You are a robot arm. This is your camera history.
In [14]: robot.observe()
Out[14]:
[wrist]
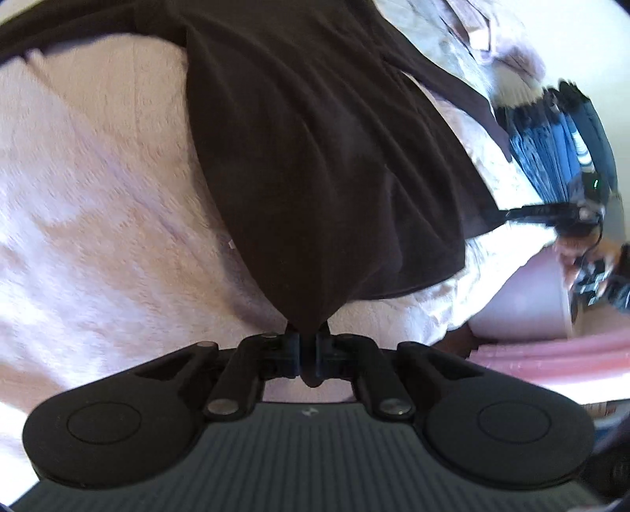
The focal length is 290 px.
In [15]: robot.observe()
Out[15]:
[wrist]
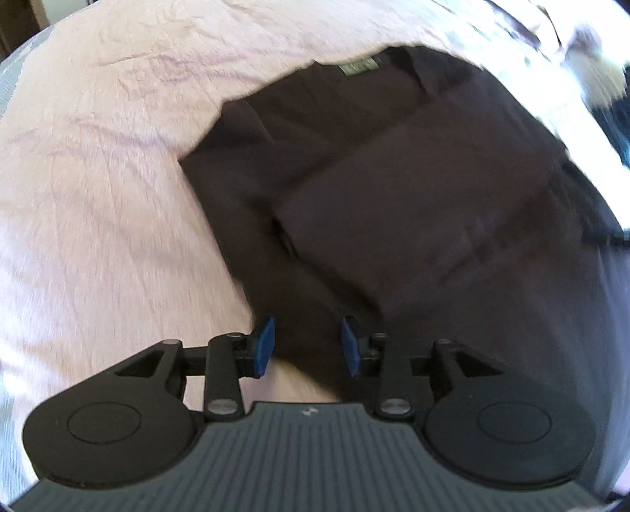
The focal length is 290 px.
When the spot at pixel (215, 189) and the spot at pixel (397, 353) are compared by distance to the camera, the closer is the spot at pixel (397, 353).
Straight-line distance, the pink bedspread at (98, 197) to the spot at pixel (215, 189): 121 mm.
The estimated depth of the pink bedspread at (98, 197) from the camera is 219 mm.
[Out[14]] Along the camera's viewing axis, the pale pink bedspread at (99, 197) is 174 mm out.
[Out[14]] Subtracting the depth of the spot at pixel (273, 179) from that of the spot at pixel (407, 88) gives 164 mm.
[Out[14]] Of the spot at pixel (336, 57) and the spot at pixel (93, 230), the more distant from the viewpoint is the spot at pixel (336, 57).
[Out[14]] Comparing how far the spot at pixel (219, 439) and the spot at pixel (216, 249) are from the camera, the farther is the spot at pixel (216, 249).
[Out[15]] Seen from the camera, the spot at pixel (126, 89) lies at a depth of 274 mm.
